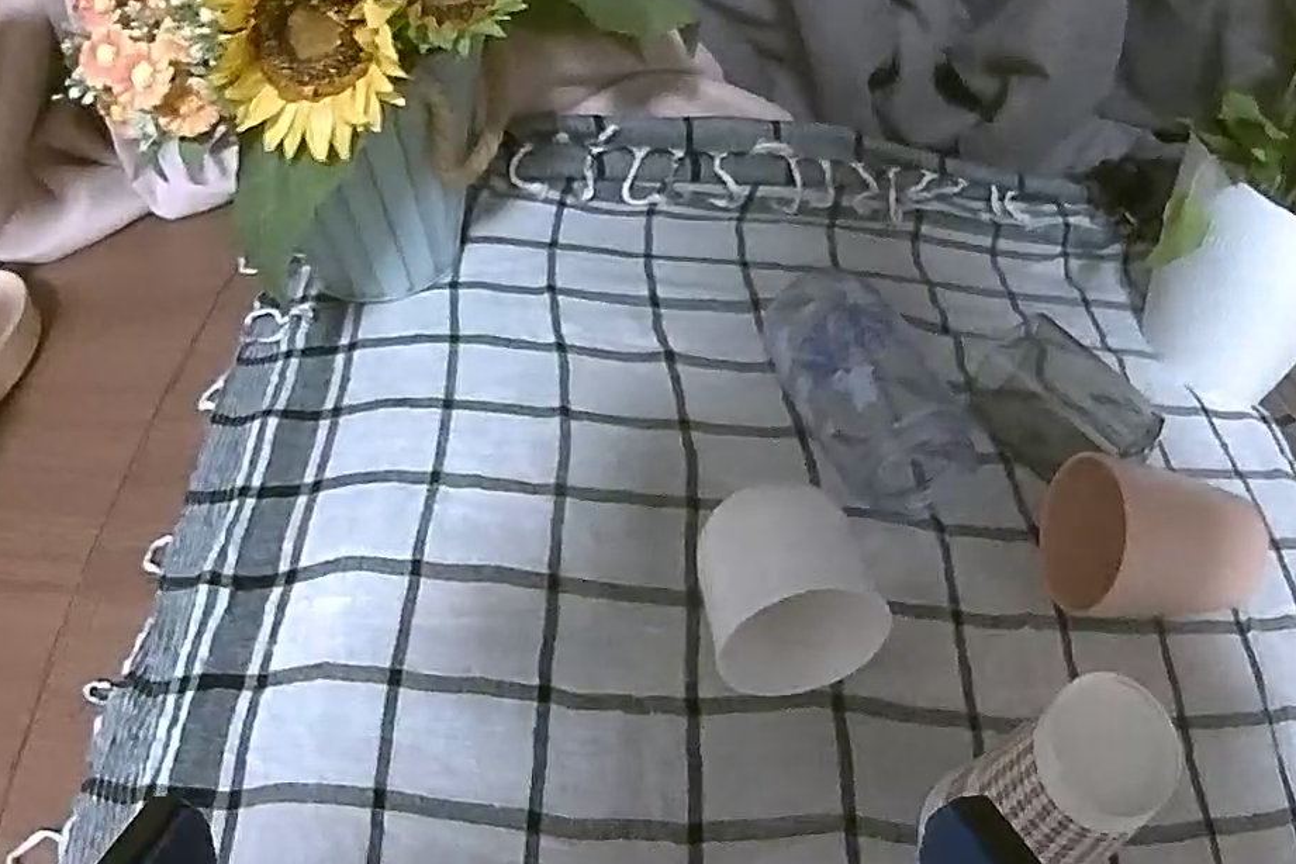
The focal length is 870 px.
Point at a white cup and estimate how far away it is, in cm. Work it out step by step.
Position in the image: (791, 602)
Edge pixels: (704, 605), (866, 570)
Span in the image = √((866 − 704)² + (605 − 570)²) = 166 px
Actual span ≈ 6.2 cm
Distance from the camera = focal length × actual span ÷ span in the image = 870 × 6.2 ÷ 166 = 32.5 cm
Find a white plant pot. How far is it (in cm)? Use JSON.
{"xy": [1246, 304], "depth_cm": 39.1}
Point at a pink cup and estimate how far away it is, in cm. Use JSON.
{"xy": [1136, 539], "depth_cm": 30.8}
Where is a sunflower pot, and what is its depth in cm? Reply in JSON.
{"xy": [384, 235], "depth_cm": 46.3}
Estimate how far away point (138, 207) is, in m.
0.595
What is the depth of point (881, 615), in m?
0.309
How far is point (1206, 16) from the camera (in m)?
0.390
